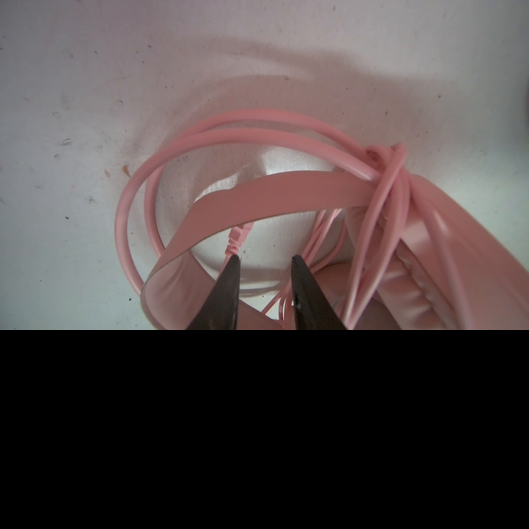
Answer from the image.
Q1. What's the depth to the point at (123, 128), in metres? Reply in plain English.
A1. Approximately 0.111 m.

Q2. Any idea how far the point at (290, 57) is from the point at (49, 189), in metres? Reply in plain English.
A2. 0.173 m or so.

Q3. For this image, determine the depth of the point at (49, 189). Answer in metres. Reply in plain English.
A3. The point at (49, 189) sits about 0.122 m away.

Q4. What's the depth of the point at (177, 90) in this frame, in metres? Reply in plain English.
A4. That's 0.106 m.

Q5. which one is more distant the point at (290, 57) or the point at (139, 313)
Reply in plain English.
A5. My answer is the point at (139, 313).

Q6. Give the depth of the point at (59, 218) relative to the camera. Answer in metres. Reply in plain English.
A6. 0.130 m or so.

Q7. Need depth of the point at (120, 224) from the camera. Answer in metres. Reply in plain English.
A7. 0.110 m or so.

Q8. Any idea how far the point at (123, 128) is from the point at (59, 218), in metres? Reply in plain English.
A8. Roughly 0.085 m in a straight line.

